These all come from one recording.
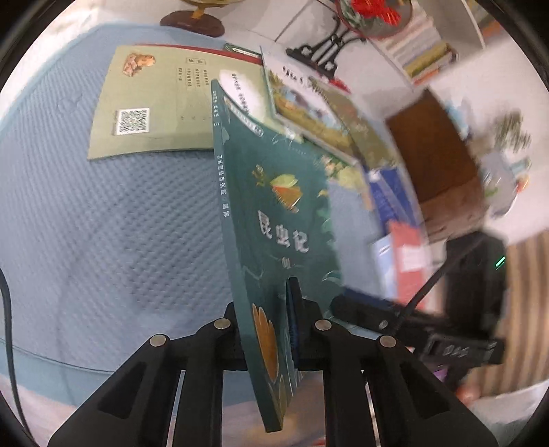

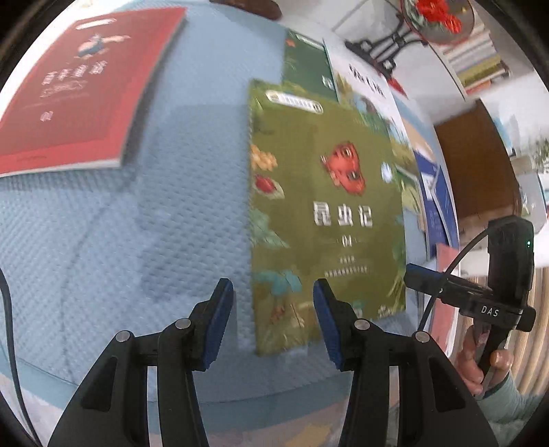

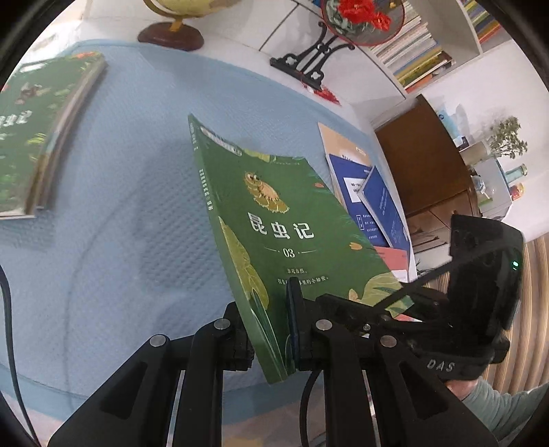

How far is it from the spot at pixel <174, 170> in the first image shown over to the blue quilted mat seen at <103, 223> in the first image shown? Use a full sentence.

A straight line from the spot at pixel <174, 170> in the first image shown to the blue quilted mat seen at <103, 223> in the first image shown would be 7.0 cm long.

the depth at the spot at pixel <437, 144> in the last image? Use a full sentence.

The spot at pixel <437, 144> in the last image is at a depth of 44.9 cm.

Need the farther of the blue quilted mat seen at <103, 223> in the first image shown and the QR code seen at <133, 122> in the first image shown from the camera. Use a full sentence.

Of the blue quilted mat seen at <103, 223> in the first image shown and the QR code seen at <133, 122> in the first image shown, the one with the larger depth is the QR code.

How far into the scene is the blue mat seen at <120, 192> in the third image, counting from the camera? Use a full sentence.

The depth of the blue mat seen at <120, 192> in the third image is 14.3 cm.

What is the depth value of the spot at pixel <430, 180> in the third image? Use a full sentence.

Along the camera's viewing axis, the spot at pixel <430, 180> in the third image is 48.0 cm out.

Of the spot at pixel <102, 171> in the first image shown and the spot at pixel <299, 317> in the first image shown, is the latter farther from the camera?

no

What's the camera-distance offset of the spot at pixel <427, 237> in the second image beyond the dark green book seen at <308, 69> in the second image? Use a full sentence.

Subtracting the depth of the dark green book seen at <308, 69> in the second image from that of the spot at pixel <427, 237> in the second image gives 5.9 cm.

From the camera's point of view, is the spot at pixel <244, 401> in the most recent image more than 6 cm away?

yes

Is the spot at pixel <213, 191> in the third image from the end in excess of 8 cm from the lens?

yes

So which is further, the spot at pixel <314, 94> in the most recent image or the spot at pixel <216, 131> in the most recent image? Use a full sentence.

In terms of distance to the camera, between the spot at pixel <314, 94> in the most recent image and the spot at pixel <216, 131> in the most recent image the larger belongs to the spot at pixel <314, 94> in the most recent image.

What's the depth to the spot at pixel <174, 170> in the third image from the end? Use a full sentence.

The spot at pixel <174, 170> in the third image from the end sits 15.1 cm from the camera.

